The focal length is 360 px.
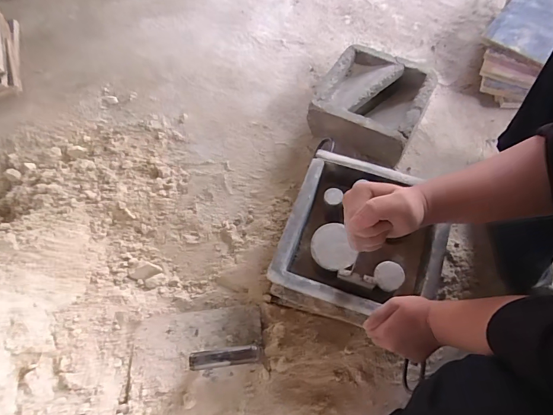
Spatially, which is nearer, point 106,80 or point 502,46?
point 502,46

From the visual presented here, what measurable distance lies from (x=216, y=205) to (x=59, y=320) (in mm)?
313

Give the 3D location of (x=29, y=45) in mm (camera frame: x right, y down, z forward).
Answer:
(-581, -384, 917)

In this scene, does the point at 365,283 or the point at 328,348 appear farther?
the point at 328,348

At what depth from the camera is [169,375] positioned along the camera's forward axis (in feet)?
1.895

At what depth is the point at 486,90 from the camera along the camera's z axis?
73.9cm

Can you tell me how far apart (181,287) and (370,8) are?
0.815 metres

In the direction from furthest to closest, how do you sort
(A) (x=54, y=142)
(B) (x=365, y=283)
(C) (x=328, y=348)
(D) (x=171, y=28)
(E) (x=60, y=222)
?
1. (D) (x=171, y=28)
2. (A) (x=54, y=142)
3. (E) (x=60, y=222)
4. (C) (x=328, y=348)
5. (B) (x=365, y=283)

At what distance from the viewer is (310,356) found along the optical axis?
1.880 feet

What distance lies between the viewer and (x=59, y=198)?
71.3 centimetres

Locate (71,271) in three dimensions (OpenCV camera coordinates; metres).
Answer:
(-0.337, 0.106, 0.635)

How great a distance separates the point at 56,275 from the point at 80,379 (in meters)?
0.167

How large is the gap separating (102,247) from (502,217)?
0.642 m

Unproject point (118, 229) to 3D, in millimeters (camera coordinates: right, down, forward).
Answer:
(-294, 41, 713)

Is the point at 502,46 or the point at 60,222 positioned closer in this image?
the point at 60,222

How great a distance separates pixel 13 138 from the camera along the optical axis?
845 millimetres

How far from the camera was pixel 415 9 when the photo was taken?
912mm

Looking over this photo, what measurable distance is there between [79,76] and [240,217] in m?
0.535

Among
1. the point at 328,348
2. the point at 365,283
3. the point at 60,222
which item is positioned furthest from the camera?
the point at 60,222

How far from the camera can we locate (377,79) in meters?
0.720

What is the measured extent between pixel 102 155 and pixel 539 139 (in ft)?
2.515

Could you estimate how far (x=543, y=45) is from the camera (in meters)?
0.693

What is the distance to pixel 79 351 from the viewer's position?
57.1 cm
